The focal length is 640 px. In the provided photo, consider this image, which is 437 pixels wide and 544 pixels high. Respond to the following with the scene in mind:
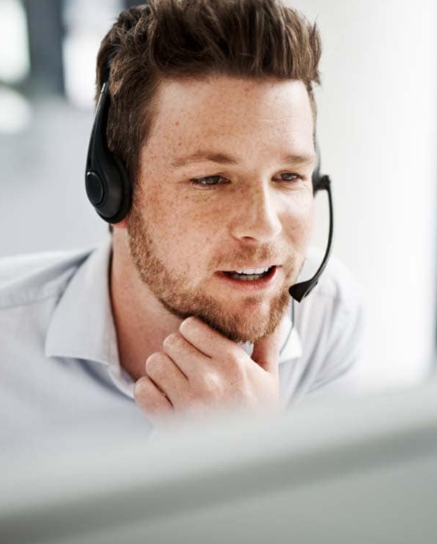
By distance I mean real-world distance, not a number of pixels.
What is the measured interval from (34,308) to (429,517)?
45 centimetres

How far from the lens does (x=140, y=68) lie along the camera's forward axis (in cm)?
55

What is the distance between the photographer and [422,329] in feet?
2.54

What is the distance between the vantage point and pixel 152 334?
0.63 m

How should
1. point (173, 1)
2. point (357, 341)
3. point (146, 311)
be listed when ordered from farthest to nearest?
point (357, 341), point (146, 311), point (173, 1)

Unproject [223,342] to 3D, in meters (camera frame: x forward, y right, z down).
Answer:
(0.62, 0.00, 0.07)

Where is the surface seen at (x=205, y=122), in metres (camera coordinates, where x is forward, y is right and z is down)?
(0.54, -0.01, -0.13)

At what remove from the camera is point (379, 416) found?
348 millimetres

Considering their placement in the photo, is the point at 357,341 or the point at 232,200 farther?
the point at 357,341

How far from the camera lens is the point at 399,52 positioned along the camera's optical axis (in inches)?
27.6

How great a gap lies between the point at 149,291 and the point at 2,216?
0.15 m

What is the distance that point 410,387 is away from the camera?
38 cm

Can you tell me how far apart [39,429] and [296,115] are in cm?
37

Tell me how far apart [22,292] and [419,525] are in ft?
1.52

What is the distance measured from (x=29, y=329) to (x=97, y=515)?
381mm

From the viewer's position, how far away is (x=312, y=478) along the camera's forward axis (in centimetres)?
33

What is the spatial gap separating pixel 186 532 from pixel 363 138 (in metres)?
0.51

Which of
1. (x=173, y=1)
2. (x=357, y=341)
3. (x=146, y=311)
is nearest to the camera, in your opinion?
(x=173, y=1)

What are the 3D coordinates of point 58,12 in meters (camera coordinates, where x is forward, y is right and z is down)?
(0.55, -0.14, -0.22)

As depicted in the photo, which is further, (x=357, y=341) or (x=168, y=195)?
(x=357, y=341)

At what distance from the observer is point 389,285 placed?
2.43 feet

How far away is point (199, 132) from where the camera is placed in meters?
0.54
